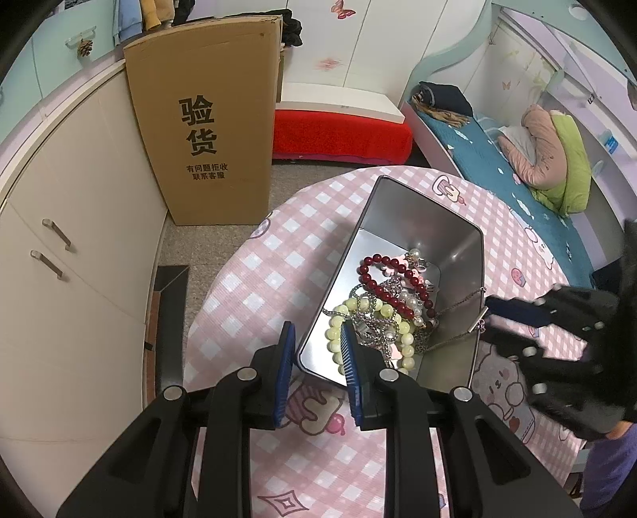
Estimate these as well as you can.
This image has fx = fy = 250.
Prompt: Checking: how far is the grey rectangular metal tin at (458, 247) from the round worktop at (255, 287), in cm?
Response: 17 cm

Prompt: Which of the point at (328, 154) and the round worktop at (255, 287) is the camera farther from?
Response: the point at (328, 154)

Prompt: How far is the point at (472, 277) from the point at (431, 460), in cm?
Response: 15 cm

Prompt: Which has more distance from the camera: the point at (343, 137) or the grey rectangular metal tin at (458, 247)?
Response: the point at (343, 137)

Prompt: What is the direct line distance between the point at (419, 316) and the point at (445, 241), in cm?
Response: 7 cm

